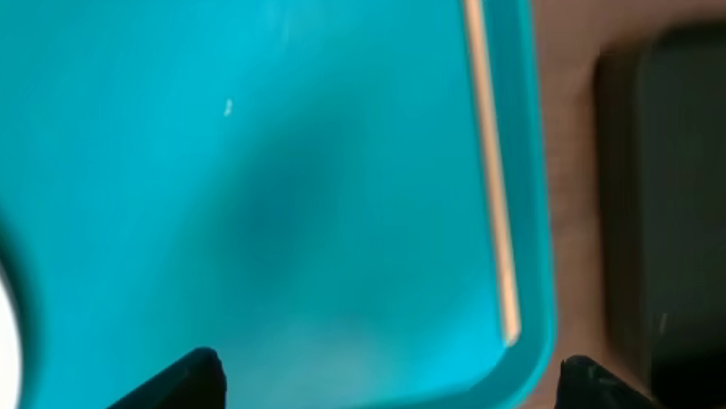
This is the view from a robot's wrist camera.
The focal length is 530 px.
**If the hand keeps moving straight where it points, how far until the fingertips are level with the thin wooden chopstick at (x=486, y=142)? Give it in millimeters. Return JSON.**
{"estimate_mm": 158}

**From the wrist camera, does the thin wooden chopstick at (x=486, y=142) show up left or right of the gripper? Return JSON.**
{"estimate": "right"}

